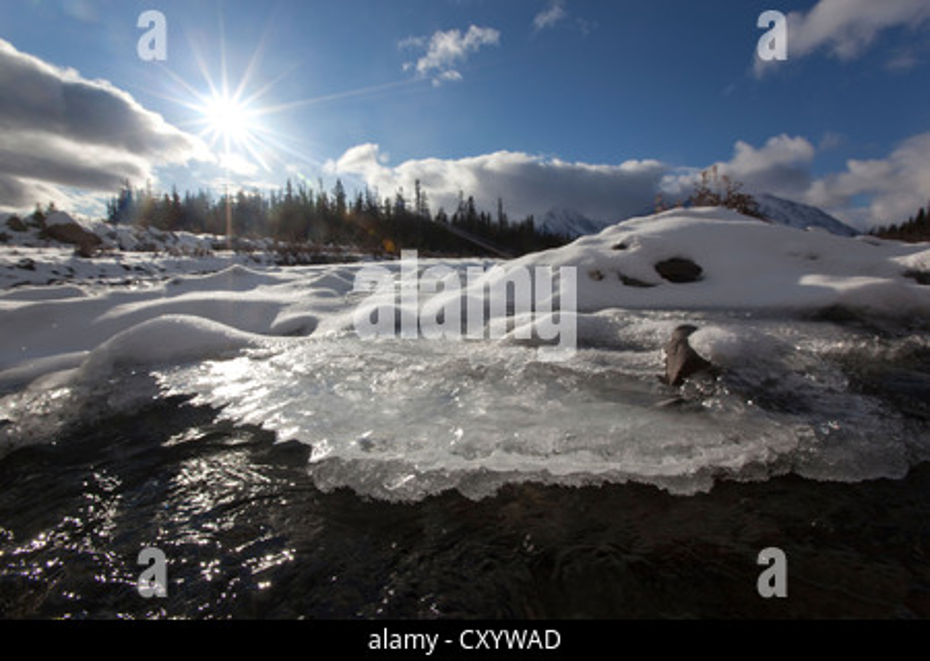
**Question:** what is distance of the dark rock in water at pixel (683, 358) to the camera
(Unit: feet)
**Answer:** roughly 5.2 feet

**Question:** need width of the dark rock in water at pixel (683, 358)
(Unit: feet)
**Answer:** roughly 0.7 feet

